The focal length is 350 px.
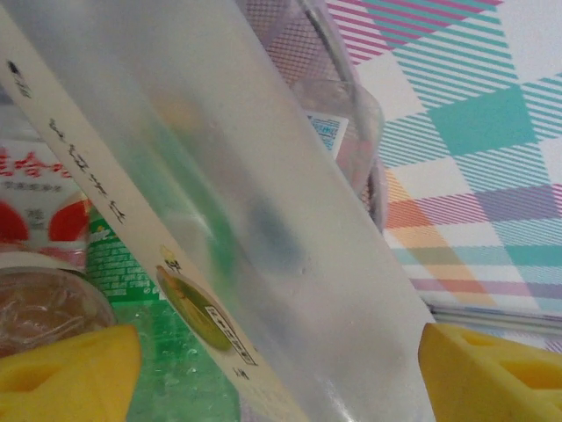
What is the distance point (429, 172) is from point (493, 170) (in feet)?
0.25

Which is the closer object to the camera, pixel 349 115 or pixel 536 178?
pixel 349 115

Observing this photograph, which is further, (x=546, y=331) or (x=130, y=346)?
(x=546, y=331)

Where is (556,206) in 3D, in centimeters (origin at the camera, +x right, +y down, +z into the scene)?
(37.5, -0.8, 45.7)

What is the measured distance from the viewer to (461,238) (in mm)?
606

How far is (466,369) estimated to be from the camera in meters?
0.07

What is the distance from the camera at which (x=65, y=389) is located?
62 millimetres

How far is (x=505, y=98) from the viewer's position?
337mm

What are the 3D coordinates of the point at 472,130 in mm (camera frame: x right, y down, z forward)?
(221, -92, 384)

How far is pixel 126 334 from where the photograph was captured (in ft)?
0.28

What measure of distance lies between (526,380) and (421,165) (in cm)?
42.9

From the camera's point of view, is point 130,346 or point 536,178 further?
point 536,178

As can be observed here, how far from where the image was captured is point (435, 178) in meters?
0.48

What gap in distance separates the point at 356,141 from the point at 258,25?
3.77 inches

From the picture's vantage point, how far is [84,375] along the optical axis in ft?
0.22

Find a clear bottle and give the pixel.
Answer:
(263, 220)

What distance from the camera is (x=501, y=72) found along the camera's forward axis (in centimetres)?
31.3

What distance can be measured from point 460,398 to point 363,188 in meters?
0.17
